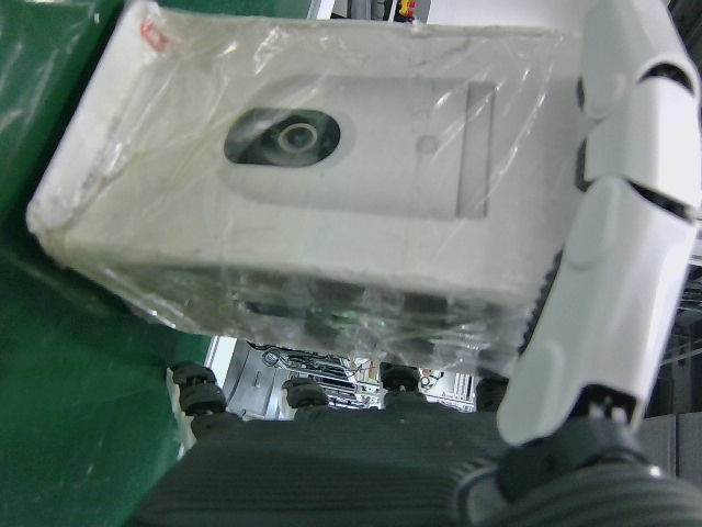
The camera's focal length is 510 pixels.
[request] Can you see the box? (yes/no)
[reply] yes
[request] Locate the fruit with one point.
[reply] no fruit in view
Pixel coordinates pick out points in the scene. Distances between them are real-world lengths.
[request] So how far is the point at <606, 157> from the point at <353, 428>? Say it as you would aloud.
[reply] three inches
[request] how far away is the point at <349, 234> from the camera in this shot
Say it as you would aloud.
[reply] five inches
